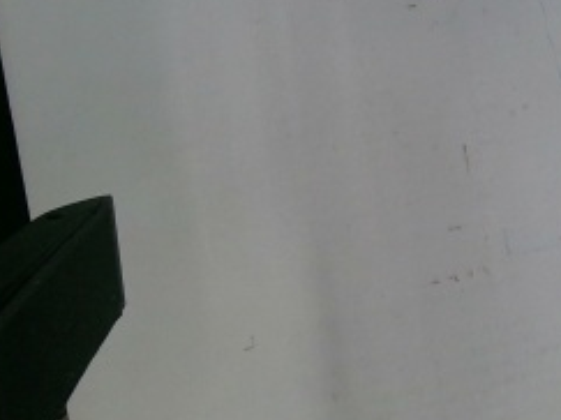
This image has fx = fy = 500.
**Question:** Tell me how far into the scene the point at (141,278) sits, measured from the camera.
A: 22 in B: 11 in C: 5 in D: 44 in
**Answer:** B

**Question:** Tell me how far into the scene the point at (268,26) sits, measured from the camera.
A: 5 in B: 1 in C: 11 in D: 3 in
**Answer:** C

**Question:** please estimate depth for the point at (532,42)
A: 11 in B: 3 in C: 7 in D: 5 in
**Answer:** A

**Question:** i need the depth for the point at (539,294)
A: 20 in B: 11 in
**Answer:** B

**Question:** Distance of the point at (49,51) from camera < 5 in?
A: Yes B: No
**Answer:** B

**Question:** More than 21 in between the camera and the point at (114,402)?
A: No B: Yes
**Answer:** A

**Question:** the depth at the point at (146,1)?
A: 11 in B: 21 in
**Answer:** A

